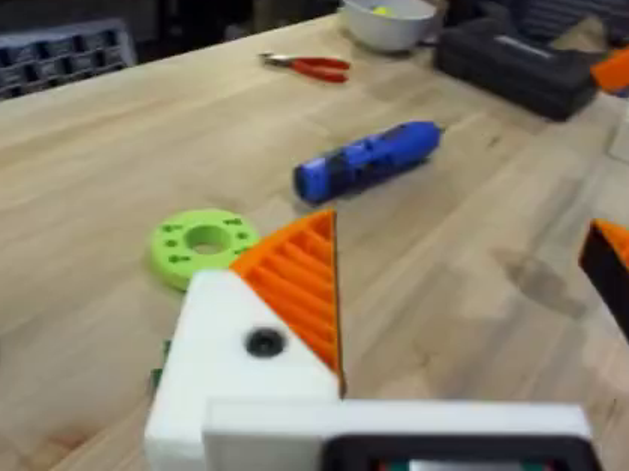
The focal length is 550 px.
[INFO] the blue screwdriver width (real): 5.2 cm
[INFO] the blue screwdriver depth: 55.8 cm
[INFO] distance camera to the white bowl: 83.6 cm
